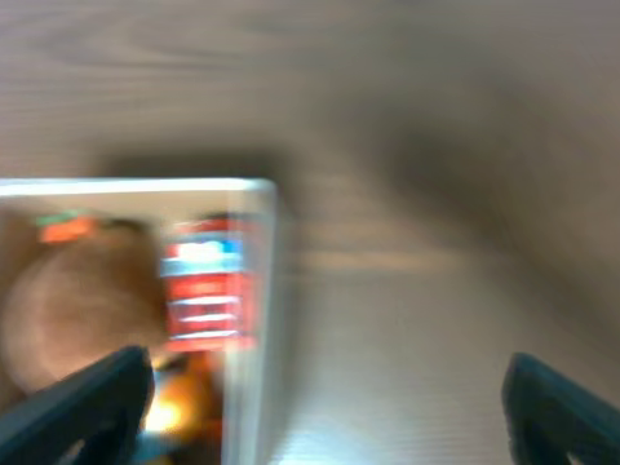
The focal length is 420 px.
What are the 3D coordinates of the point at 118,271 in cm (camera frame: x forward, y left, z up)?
(29.1, 13.2, -2.7)

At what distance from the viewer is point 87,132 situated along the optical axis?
382mm

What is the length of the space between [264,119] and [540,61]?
0.239m

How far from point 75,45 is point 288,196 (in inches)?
10.27

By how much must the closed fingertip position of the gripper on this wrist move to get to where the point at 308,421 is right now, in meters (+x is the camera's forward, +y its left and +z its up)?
(0.214, 0.004, -0.105)

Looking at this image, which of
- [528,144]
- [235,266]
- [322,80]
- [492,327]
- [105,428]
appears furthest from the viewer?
[322,80]

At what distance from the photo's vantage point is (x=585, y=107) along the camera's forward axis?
1.089 feet

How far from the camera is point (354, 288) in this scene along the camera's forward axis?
0.325m

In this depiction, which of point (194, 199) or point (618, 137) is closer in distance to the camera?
point (194, 199)

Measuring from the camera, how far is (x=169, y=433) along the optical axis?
0.287 meters

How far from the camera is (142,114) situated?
1.242 feet

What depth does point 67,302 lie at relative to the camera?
26.7 centimetres

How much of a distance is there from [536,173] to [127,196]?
0.302 metres

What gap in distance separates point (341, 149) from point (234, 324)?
168 mm

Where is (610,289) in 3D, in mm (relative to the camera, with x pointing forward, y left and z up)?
(302, -223, -43)

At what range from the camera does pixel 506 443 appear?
3.23 inches

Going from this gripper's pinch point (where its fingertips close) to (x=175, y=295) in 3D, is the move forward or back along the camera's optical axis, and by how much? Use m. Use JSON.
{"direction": "forward", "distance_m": 0.178}

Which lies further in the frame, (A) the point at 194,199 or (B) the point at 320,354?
(B) the point at 320,354

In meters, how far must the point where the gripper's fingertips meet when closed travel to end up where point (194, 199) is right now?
0.208

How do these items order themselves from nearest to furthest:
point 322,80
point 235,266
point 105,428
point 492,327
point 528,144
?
point 105,428 → point 235,266 → point 492,327 → point 528,144 → point 322,80

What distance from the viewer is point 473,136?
0.339 metres

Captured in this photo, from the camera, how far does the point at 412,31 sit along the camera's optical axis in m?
0.364

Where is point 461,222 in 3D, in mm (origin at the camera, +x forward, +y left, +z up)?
(325, -119, 8)

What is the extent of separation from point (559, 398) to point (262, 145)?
319mm

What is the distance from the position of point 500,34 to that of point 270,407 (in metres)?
0.361

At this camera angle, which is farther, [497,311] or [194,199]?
[497,311]

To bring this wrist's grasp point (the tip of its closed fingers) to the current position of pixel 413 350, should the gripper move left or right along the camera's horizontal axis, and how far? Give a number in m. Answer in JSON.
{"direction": "right", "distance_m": 0.075}
